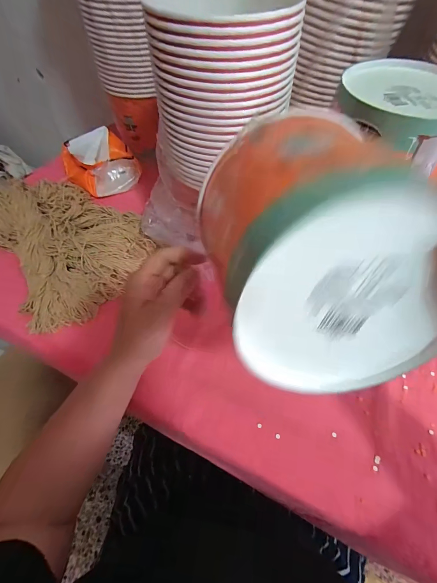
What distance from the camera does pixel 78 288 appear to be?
0.412 metres

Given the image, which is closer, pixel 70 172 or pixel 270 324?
pixel 270 324

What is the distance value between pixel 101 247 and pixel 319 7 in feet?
1.341

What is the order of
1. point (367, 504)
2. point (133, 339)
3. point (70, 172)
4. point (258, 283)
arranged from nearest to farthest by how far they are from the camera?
point (258, 283), point (133, 339), point (367, 504), point (70, 172)

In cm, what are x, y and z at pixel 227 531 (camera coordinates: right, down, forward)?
(1.3, 36.9, 42.4)

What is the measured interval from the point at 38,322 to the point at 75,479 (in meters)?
0.217

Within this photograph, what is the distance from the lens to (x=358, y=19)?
1.026ft

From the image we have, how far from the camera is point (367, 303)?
15.1cm

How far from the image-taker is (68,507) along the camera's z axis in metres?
0.272

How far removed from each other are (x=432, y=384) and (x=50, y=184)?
2.280 ft

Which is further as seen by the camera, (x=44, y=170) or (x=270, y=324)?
(x=44, y=170)

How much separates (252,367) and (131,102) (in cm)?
59.7

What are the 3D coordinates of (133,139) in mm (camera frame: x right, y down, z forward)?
(-182, -326, 591)

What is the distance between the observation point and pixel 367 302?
0.150 meters

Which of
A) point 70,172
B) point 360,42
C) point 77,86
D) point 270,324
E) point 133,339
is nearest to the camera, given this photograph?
point 270,324

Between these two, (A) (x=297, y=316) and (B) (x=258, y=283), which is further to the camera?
(A) (x=297, y=316)

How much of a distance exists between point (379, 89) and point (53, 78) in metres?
1.074

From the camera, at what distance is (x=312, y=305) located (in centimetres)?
14.8

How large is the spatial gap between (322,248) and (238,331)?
0.056 m

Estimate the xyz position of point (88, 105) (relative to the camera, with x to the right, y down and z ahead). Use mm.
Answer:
(-494, -706, 1044)

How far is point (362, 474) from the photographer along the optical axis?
0.311m

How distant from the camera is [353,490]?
0.304 m

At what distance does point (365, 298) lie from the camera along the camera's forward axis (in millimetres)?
148
